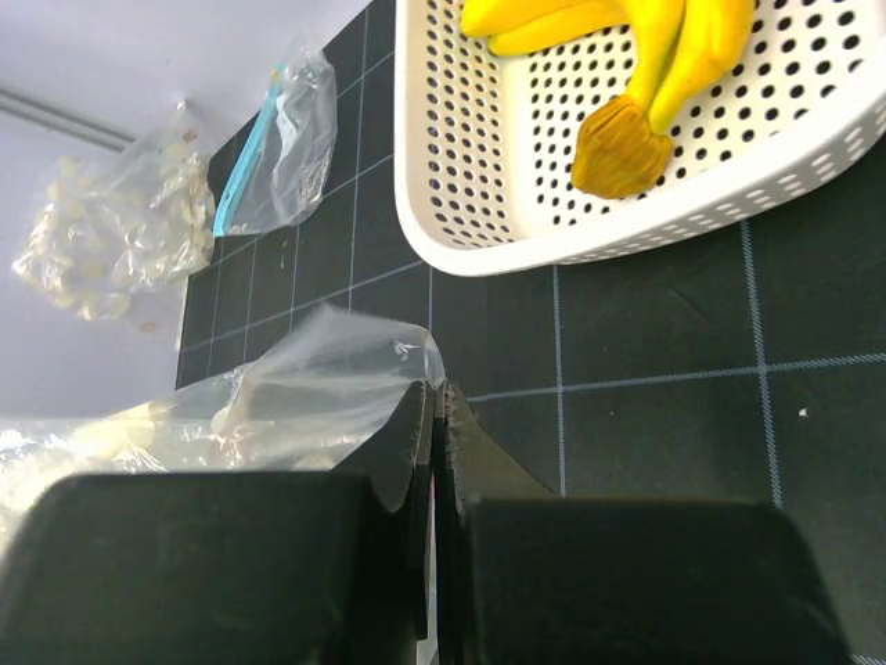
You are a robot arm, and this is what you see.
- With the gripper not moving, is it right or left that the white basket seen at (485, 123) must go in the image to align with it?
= left
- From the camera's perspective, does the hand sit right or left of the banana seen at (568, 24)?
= left
